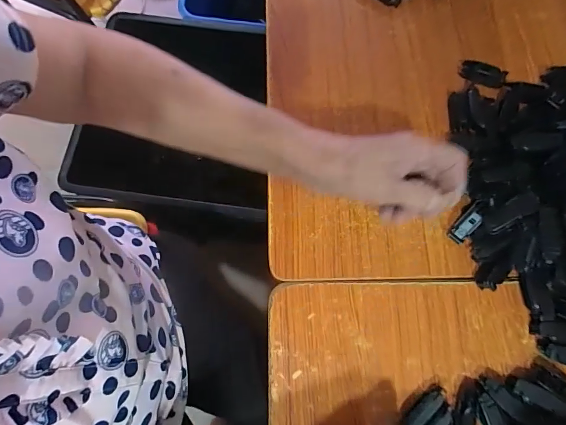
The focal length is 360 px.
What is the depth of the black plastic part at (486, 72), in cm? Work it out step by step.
Endpoints: (459, 68), (506, 80)
True size ≈ 5.5 cm
Apparent size = √((506 − 459)² + (80 − 68)²) = 49 px
Depth = focal length × true size ÷ apparent size = 360 × 5.5 ÷ 49 = 40.4 cm
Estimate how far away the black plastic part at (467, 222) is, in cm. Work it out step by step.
Endpoints: (482, 200), (454, 241)
True size ≈ 4.8 cm
Apparent size = √((482 − 454)² + (241 − 200)²) = 50 px
Depth = focal length × true size ÷ apparent size = 360 × 4.8 ÷ 50 = 34.6 cm
